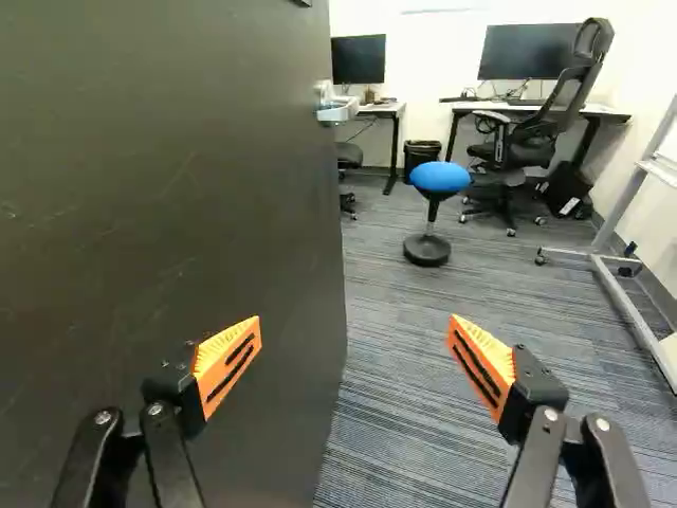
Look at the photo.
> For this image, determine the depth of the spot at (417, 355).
Roughly 1.17 metres from the viewpoint.
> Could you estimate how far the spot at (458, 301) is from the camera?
I'd estimate 1.42 metres.
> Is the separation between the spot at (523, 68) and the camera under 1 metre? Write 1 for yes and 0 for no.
0
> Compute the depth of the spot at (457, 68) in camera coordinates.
2.23 metres.
